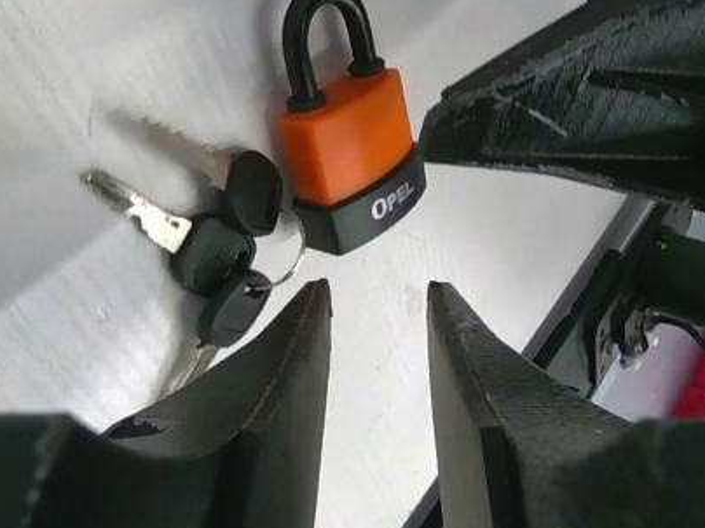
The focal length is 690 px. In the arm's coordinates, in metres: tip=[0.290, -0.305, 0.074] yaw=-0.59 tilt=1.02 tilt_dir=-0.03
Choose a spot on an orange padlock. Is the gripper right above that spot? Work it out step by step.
Orange padlock: pixel (356, 169)
Spot straight below the gripper: (224, 237)
Gap right in the image ~ 0.037 m
Gap up in the image ~ 0.011 m
Image right, in the arm's axes = (cos(yaw), sin(yaw)) = (cos(-0.59), sin(-0.59)) = (0.831, -0.556)
Image up, in the arm's axes = (-sin(yaw), cos(yaw)) = (0.556, 0.831)
Move = gap right * image right + gap up * image up = 0.037 * (0.831, -0.556) + 0.011 * (0.556, 0.831) = (0.037, -0.011) m
Goal = tip + move = (0.290, -0.305) + (0.037, -0.011) = (0.327, -0.316) m
Length of the move = sqrt(0.037**2 + (-0.011)**2) = 0.039 m
Lined up (within 0.02 m)? 0.039 >= 0.02, so no
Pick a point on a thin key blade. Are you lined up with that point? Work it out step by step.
Thin key blade: pixel (163, 227)
Spot straight below the gripper: (224, 237)
Gap right in the image ~ -0.012 m
Gap up in the image ~ 0.006 m
Image right, in the arm's axes = (cos(yaw), sin(yaw)) = (cos(-0.59), sin(-0.59)) = (0.831, -0.556)
Image up, in the arm's axes = (-sin(yaw), cos(yaw)) = (0.556, 0.831)
Move = gap right * image right + gap up * image up = -0.012 * (0.831, -0.556) + 0.006 * (0.556, 0.831) = (-0.007, 0.012) m
Goal = tip + move = (0.290, -0.305) + (-0.007, 0.012) = (0.283, -0.293) m
Length of the move = sqrt((-0.007)**2 + 0.012**2) = 0.014 m
Lined up (within 0.02 m)? 0.014 < 0.02, so yes
